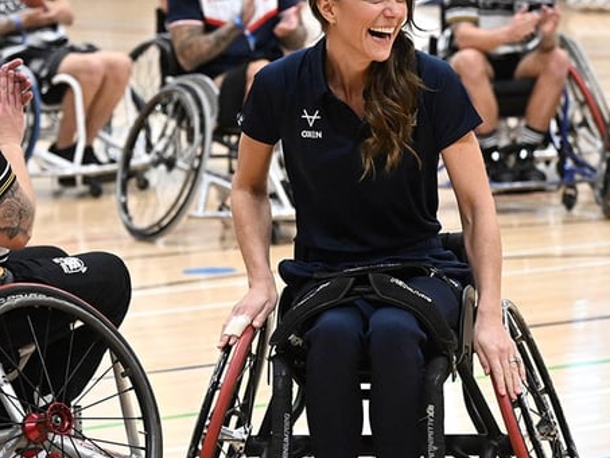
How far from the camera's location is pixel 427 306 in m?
6.50

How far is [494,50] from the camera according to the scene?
16102 millimetres

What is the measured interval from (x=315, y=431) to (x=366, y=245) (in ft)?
1.89

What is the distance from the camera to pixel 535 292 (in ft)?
41.8

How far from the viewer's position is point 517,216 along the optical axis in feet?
53.5

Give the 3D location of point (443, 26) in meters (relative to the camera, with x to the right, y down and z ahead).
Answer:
(0.61, -0.89, 16.62)

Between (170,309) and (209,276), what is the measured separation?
3.97 ft

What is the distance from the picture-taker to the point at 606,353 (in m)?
10.8

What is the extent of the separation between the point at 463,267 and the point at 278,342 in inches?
22.8

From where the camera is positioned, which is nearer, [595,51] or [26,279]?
[26,279]

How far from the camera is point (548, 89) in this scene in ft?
52.7

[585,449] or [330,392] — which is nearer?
[330,392]

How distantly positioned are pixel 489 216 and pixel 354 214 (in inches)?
9.7

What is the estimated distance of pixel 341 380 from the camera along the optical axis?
253 inches

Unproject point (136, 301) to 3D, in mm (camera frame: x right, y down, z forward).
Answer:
(-574, 246, 12962)

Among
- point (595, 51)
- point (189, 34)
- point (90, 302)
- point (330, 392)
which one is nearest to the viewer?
point (330, 392)

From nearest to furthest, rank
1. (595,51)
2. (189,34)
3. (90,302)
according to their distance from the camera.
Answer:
1. (90,302)
2. (189,34)
3. (595,51)

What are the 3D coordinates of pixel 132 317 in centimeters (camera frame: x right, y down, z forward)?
(-56, 29, 1238)

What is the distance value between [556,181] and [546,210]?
24cm

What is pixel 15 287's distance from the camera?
7.04 metres

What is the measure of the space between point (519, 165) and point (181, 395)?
6.46 meters

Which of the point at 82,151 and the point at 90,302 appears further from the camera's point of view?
the point at 82,151

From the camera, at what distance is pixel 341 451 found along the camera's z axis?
6448 millimetres
